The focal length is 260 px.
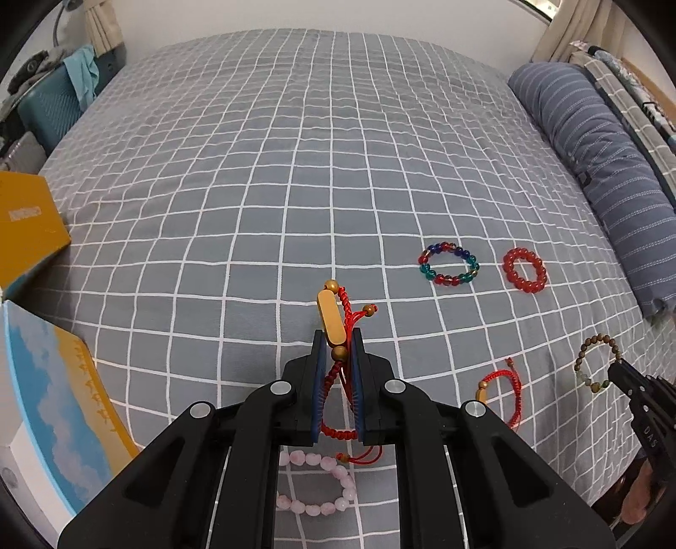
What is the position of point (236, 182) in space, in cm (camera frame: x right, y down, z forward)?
(-12.4, -11.9, 29.3)

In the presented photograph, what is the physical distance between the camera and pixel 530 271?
0.281m

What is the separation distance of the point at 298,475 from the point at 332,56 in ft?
2.770

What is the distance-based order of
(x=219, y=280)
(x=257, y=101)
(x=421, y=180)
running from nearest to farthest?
(x=219, y=280)
(x=421, y=180)
(x=257, y=101)

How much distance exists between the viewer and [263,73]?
0.477m

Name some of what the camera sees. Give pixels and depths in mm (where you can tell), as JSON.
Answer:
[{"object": "orange box", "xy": [30, 228]}, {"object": "grey checked bedspread", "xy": [296, 169], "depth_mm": 312}, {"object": "blue-and-yellow box lid", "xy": [55, 401]}, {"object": "gold bar", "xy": [331, 318], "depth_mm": 122}]

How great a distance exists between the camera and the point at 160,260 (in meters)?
0.230

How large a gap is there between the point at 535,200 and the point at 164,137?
68.3 cm

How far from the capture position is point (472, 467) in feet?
0.148

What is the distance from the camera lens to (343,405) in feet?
0.622

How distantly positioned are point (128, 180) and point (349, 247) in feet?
1.185

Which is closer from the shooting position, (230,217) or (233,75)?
(230,217)

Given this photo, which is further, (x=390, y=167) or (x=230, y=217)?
(x=390, y=167)

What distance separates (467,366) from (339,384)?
0.122 metres

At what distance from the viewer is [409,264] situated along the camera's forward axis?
260 mm

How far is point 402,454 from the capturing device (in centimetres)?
5.4

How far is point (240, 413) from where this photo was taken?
61 mm

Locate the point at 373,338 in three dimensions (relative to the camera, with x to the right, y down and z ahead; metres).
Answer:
(0.032, 0.052, 0.219)
